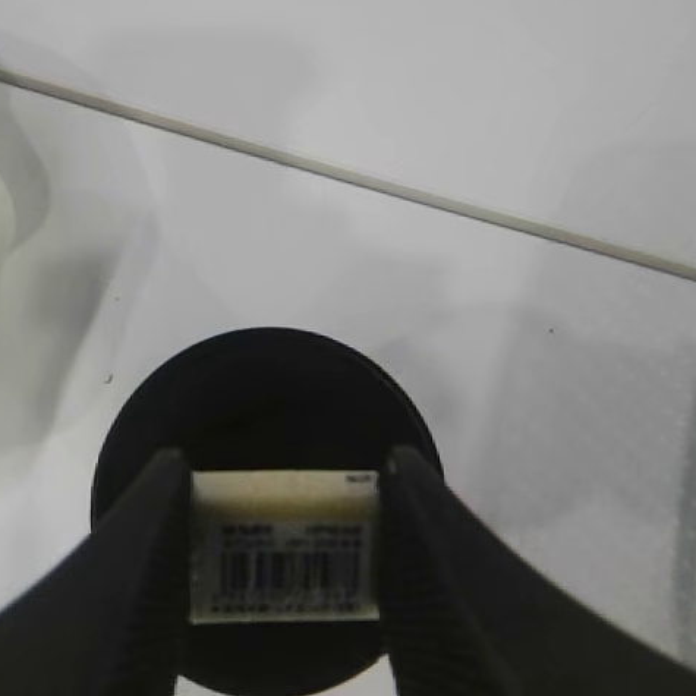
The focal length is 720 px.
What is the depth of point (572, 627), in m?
0.070
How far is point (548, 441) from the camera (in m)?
0.271
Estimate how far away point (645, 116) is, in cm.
31.0
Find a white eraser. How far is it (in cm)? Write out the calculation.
Position in the image: (287, 547)
Endpoints: (284, 471), (284, 622)
Span in pixels = 622 - 471 = 151 px
Physical span ≈ 2.3 cm
Distance = focal length × physical span / span in pixels = 720 × 2.3 / 151 = 11.0 cm
